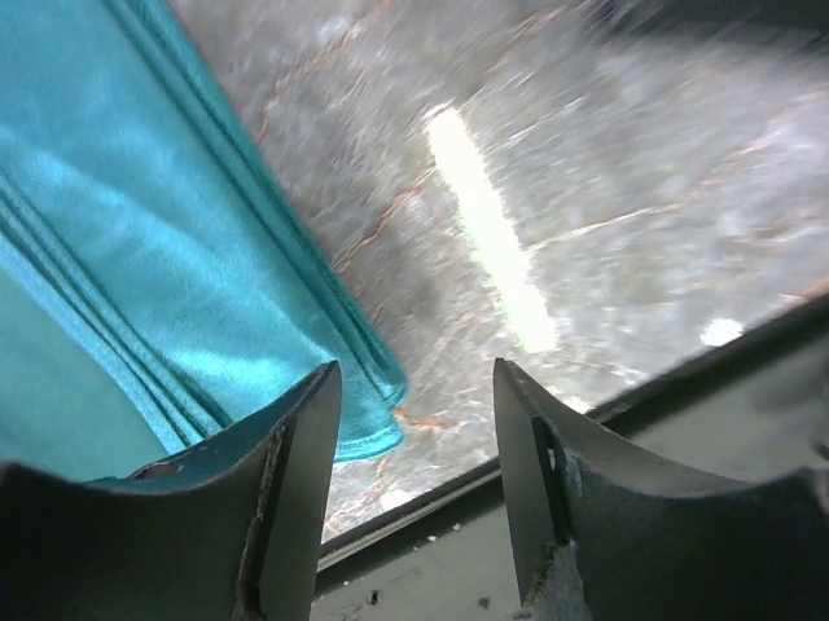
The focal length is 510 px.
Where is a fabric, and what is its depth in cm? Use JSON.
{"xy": [153, 239], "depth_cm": 15.9}
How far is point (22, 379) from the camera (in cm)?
16.4
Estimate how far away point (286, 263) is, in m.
0.167
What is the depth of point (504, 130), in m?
0.168
